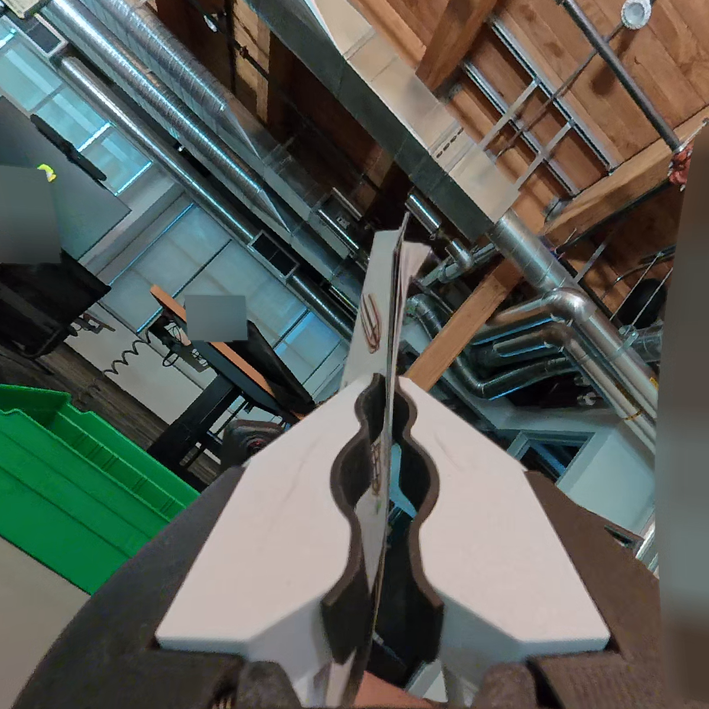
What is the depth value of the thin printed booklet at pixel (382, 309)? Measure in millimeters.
Roughly 135 millimeters.
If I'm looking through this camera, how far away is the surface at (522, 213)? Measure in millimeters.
3413 millimeters, roughly.
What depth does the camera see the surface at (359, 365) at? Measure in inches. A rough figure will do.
The camera is 6 inches from the surface at (359, 365).
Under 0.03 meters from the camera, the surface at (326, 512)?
no
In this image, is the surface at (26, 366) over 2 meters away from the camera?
yes
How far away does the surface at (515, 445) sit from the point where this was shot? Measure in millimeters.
Depth: 4224 millimeters.
